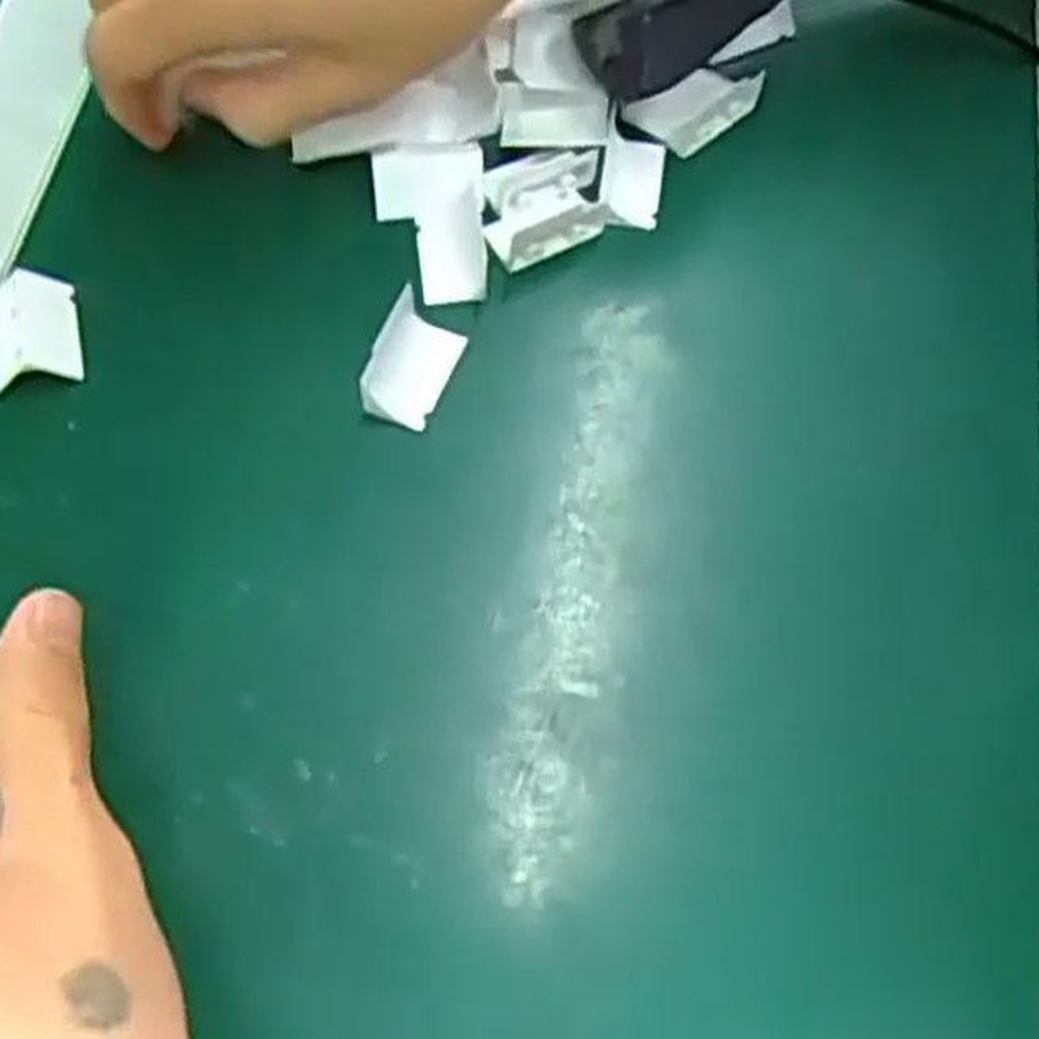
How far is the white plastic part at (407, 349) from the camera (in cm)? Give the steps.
Opposite edges: (406, 285), (420, 432)
True size ≈ 4.1 cm
Size in the image = √((420 - 406)² + (432 - 285)²) = 148 px
Focal length ≈ 1270 px
Distance = focal length · true size / size in the image = 1270 · 4.1 / 148 = 35.2 cm
